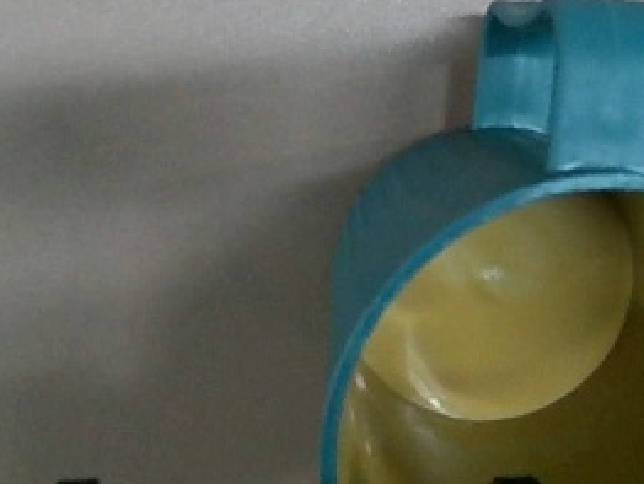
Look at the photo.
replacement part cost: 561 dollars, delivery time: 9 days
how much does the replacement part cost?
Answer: the replacement part costs 561 dollars.
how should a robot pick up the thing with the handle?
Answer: grip it gently by the handle or the rim so it doesn't slip or chip.
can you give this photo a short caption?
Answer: teal mug with a yellow inside
Does the gap between the lens and the point at (x=623, y=266) exceed 95 mm? (Y/N)
Answer: Y
How much distance separates the camera from the point at (x=431, y=313) in millimeters?
Answer: Roughly 226 mm.
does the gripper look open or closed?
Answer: open, tips look far apart
From this vantage point, how far off is the cup located at (x=591, y=384) in millimeters?
Answer: Somewhere near 225 mm.
Camera-to-point at (x=202, y=264) range in millimeters?
Answer: The camera is 229 mm from the point at (x=202, y=264).
